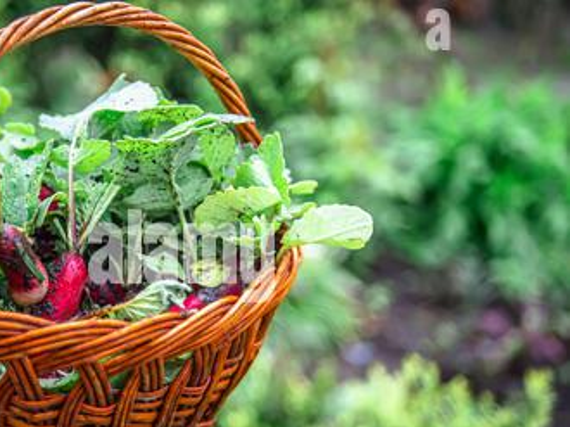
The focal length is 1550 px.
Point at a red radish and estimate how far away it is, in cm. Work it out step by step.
Pixel: (19, 265)
Edge pixels: (0, 225), (37, 301)
Size in the image = sqrt((37 - 0)^2 + (301 - 225)^2) = 85 px
Real size: about 5.7 cm
Distance from the camera = focal length * real size / size in the image = 1550 * 5.7 / 85 = 103.9 cm
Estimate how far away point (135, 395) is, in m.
1.031
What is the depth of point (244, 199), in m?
1.072
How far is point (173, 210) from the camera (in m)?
1.142
